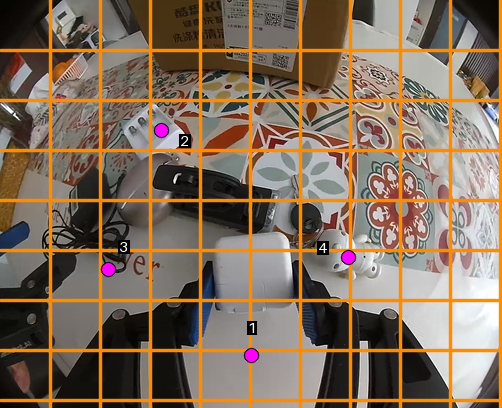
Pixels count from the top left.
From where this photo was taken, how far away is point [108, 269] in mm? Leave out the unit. 137
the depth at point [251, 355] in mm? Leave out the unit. 114
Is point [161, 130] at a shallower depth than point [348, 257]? Nope
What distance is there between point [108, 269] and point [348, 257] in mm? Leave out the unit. 194
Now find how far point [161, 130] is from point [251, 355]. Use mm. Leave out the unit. 209
